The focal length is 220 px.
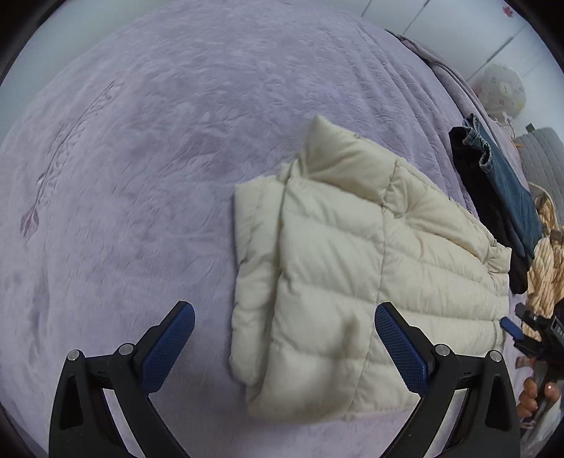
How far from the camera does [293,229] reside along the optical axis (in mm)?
153

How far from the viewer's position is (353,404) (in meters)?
0.129

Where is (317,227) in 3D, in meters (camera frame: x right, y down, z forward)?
(0.024, -0.009, 0.154)

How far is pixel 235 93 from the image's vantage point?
8.64 inches

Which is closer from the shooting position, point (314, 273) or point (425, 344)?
point (425, 344)

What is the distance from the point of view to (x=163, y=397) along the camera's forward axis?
128 millimetres

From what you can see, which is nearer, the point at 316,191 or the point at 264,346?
the point at 264,346

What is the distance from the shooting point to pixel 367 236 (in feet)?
0.520

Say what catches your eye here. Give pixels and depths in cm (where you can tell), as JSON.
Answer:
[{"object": "cream puffer jacket", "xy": [352, 268], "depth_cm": 14.9}, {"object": "lilac bed cover", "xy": [168, 148], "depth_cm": 18.2}, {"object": "tan patterned cloth", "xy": [544, 260]}]

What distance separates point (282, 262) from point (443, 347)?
4.35 inches

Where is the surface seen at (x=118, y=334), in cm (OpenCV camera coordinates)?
(-14.1, 8.0, 13.2)

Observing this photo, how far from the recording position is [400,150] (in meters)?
0.265

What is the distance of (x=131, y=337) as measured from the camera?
136 millimetres

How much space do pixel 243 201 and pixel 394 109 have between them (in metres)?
0.336

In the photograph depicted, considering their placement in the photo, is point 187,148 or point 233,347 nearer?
point 233,347

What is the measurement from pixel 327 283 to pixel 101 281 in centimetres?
19.0

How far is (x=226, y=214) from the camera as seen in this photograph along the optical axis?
18.7 centimetres

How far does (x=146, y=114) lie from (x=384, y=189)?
0.264m
